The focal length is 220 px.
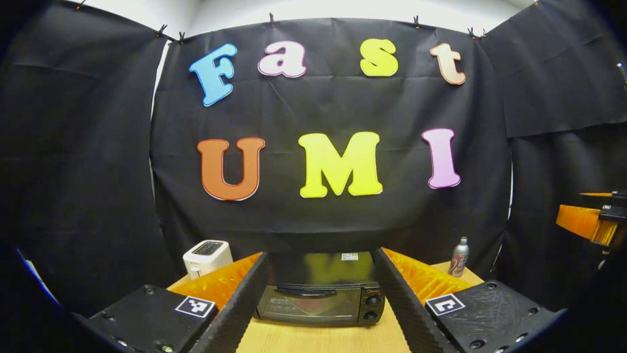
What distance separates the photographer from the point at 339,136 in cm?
90.5

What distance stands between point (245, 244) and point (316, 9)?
143.8 cm

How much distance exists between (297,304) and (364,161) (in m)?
0.674

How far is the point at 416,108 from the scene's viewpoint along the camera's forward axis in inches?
33.96

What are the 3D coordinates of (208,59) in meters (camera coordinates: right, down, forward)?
(-0.572, -0.689, 0.900)

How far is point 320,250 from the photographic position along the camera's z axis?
0.890m

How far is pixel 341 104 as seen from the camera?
90.1 centimetres

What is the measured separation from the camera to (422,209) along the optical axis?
867 millimetres

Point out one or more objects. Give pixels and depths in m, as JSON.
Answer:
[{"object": "small can", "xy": [459, 257], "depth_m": 0.582}, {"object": "white toaster", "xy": [207, 256], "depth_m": 0.640}, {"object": "black electric oven", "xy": [319, 303], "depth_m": 0.439}]

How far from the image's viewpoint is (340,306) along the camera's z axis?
434 mm

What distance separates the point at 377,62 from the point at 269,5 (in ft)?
2.603

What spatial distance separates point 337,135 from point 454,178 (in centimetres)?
58.7

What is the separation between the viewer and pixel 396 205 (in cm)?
87.9

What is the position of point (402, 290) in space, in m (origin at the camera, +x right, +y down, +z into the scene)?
(0.044, 0.067, 0.091)

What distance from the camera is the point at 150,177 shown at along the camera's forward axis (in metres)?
0.805
